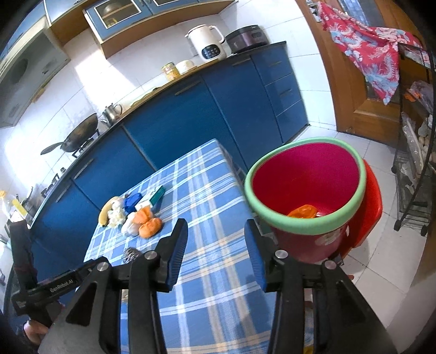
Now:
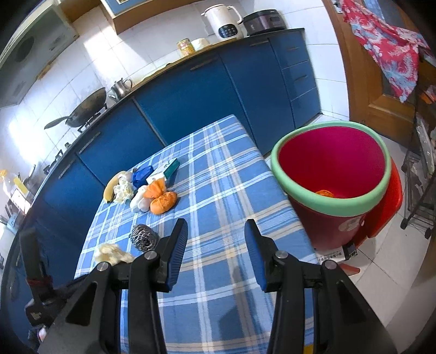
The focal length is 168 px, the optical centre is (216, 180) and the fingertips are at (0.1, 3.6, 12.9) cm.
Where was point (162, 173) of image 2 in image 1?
[148, 200]
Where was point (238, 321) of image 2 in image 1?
[210, 329]
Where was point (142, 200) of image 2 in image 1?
[132, 226]
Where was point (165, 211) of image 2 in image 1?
[152, 235]
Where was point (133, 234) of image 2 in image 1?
[124, 256]
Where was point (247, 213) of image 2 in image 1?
[220, 236]
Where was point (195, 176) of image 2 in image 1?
[178, 203]
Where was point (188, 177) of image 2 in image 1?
[172, 204]
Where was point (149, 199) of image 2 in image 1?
[138, 225]
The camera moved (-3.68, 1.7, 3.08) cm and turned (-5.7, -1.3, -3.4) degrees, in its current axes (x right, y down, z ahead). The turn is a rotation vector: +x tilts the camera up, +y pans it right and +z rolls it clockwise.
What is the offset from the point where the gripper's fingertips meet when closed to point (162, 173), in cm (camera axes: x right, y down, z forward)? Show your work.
In image 1: (148, 200)
Lens distortion: too large to triangulate
Depth by eye ≈ 34.0 cm
Right of the camera ≈ -11.5 cm
Down from the camera ≈ -1.5 cm
From the fingertips = (right, down, depth) - fingertips = (-11.5, -1.5, 34.0) - (0.1, 3.6, 12.9) = (-11.6, -5.1, 21.1) cm
Between the fingers? no
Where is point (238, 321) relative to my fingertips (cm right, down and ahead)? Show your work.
In image 1: (210, 329)
Lens distortion: too large to triangulate
Depth by eye ≈ 13.0 cm
Right of the camera ≈ 2.3 cm
Down from the camera ≈ 15.0 cm
From the fingertips = (right, down, depth) - fingertips = (2.3, 15.0, 13.0) - (0.1, 3.6, 12.9) = (2.2, 11.4, 0.1) cm
Between the fingers? no
